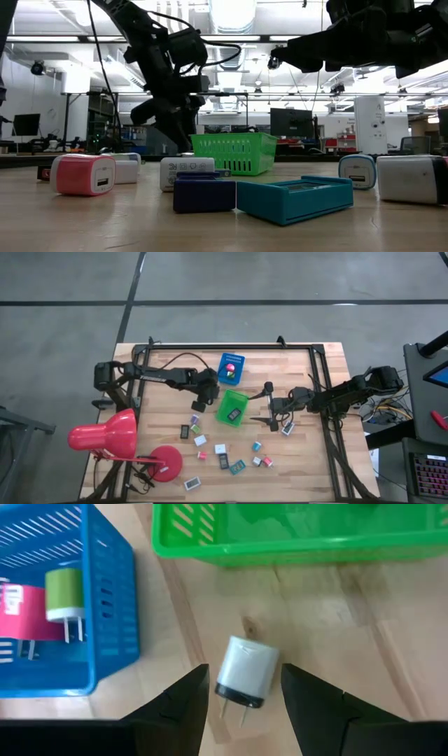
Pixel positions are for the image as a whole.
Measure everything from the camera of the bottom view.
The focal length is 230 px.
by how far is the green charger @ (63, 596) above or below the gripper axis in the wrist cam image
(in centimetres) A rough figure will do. up by 3
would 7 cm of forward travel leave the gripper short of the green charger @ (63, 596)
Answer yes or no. no
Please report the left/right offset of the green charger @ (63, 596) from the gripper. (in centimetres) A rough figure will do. left by 12
